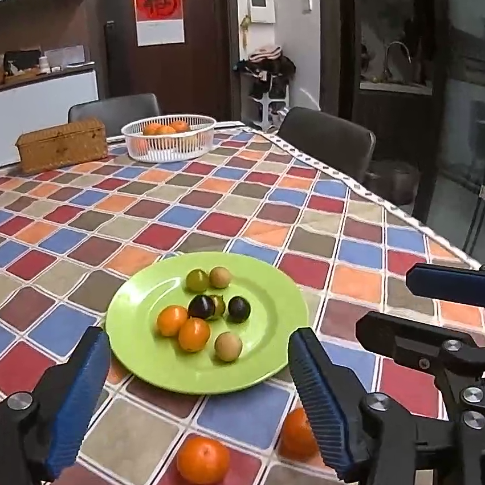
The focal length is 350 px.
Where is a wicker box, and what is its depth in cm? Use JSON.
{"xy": [74, 143], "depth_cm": 87.9}
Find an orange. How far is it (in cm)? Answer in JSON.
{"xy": [204, 459], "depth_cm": 21.6}
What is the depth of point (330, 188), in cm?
68.0
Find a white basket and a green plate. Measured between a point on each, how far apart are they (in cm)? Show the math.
White basket: pixel (163, 148), depth ~ 86.3 cm
Green plate: pixel (153, 356), depth ~ 33.0 cm
Offset in the image plane ~ 35.5 cm
Depth offset = 86.3 - 33.0 = 53.3 cm
Straight-line distance = sqrt(offset in the image plane**2 + depth offset**2) = sqrt(35.5**2 + 53.3**2) = 64.0 cm
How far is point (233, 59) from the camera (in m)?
2.130
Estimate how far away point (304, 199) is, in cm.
63.7
